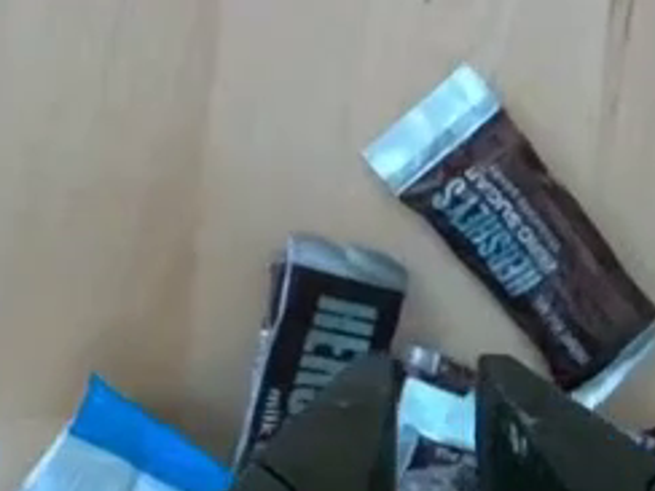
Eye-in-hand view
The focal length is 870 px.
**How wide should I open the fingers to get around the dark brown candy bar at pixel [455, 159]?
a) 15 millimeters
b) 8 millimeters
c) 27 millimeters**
c)

